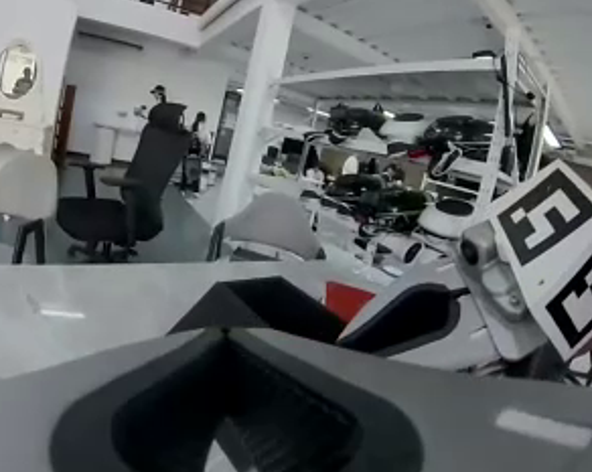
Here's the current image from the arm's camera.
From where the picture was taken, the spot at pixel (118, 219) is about 1.5m away.
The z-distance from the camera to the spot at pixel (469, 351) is 0.2m.
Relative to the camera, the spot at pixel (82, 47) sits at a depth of 3.7m.
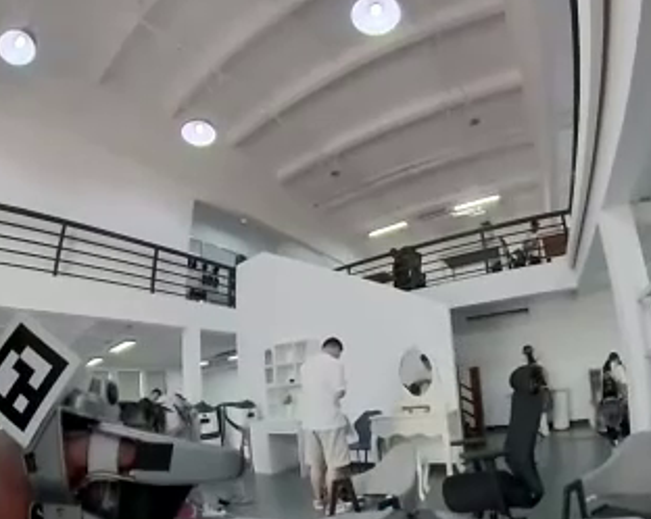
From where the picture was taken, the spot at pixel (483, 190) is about 8.0m away.
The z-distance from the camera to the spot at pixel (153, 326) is 5.1m.
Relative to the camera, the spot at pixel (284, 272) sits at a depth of 5.6m.
